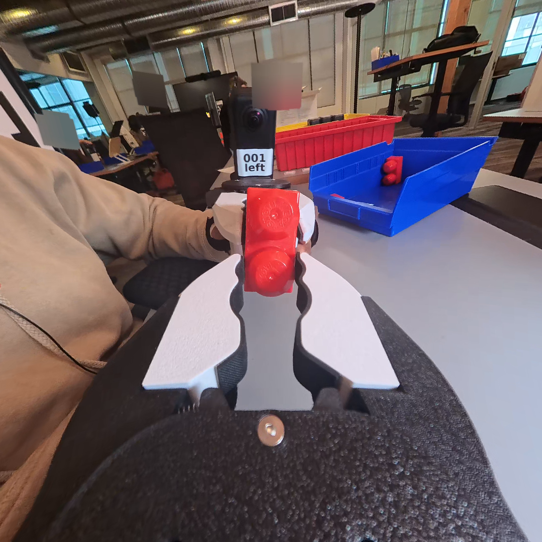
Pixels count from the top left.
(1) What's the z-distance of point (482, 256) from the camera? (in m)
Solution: 0.316 meters
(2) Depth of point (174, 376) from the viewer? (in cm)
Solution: 6.4 centimeters
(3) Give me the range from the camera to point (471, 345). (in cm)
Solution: 21.7 centimeters
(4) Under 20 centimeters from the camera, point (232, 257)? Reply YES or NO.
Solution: YES
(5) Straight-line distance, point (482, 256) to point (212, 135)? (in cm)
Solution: 139.1 centimeters
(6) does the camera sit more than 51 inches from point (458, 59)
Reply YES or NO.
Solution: YES
